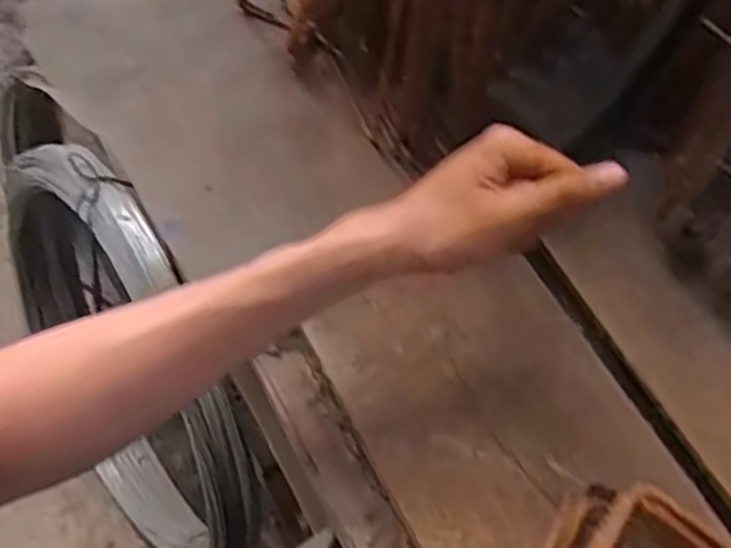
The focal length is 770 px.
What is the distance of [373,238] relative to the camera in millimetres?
390

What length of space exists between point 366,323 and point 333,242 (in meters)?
0.12

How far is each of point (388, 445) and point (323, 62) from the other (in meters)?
0.30

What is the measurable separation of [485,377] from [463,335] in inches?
1.19

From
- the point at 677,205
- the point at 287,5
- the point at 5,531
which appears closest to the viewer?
the point at 677,205

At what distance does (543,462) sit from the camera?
1.526ft

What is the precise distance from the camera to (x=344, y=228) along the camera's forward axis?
0.40m

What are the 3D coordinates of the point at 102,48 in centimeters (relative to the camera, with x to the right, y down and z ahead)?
(-21.4, -18.3, 62.0)

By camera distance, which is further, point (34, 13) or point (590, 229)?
point (34, 13)

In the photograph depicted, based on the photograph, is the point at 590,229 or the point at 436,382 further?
the point at 590,229

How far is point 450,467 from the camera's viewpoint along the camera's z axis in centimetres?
46.1

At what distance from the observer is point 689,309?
20.70 inches

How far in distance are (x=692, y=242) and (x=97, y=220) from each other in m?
0.75

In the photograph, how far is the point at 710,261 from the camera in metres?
0.52

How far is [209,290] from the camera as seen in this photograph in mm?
392

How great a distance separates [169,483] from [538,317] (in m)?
1.20

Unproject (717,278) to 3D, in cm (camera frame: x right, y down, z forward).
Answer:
(23.5, 0.3, 51.3)

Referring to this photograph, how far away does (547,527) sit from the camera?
446mm

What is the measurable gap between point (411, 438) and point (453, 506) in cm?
4.5

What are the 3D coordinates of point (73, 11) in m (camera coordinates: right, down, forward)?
(-0.242, -0.217, 0.629)

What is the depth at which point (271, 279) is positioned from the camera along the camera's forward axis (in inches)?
15.27

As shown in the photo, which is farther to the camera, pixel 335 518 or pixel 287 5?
pixel 287 5

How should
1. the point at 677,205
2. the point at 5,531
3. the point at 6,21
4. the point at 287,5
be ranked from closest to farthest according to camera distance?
the point at 677,205, the point at 287,5, the point at 5,531, the point at 6,21
